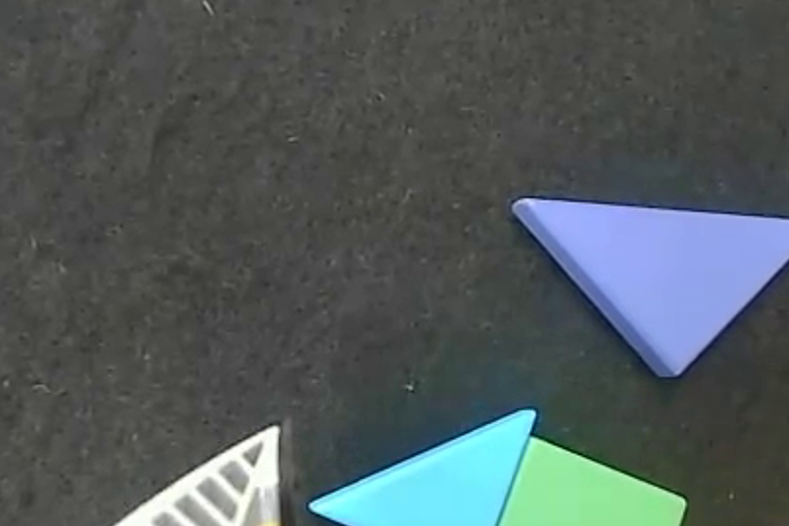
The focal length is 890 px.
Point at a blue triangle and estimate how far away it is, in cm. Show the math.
Location: (670, 275)
Edges: (653, 369), (666, 210)
Size in the image = √((666 − 653)² + (369 − 210)²) = 160 px
Real size ≈ 3.2 cm
Depth = focal length × real size / size in the image = 890 × 3.2 / 160 = 17.8 cm
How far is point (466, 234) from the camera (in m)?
0.180
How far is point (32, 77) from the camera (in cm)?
16.9
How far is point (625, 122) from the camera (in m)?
0.187
